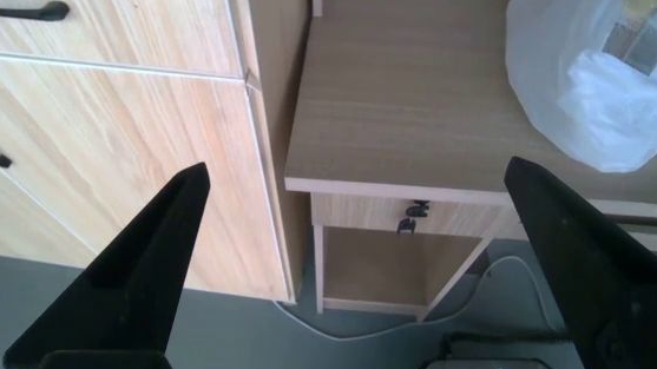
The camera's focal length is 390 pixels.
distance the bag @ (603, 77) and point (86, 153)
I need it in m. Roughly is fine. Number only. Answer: 0.65
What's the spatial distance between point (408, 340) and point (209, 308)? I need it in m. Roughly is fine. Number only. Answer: 0.56
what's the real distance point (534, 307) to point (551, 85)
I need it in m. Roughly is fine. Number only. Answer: 0.88
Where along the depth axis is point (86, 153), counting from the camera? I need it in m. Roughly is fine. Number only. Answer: 0.56
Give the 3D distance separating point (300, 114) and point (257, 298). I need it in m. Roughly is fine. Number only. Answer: 0.74
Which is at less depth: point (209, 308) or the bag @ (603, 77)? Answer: bag @ (603, 77)
